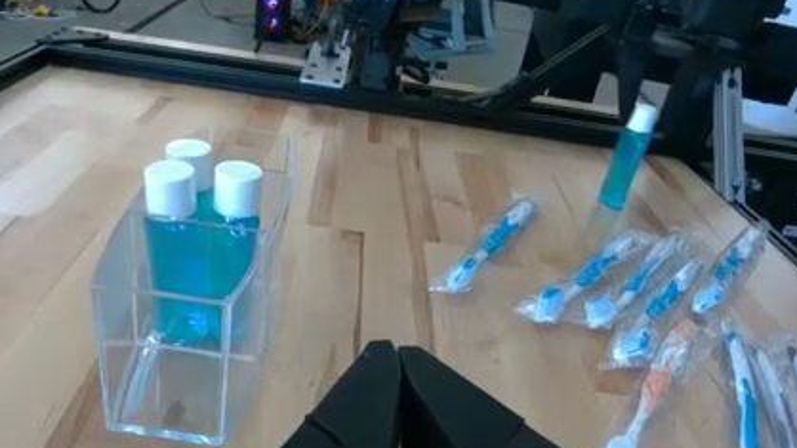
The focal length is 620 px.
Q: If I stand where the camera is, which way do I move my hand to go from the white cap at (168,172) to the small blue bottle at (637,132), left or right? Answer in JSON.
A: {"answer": "right"}
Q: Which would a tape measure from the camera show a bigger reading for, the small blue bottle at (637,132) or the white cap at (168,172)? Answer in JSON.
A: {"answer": "the small blue bottle"}
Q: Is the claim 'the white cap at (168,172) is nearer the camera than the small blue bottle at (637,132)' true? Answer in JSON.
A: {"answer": "yes"}
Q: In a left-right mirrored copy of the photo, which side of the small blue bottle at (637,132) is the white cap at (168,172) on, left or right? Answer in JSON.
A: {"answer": "right"}
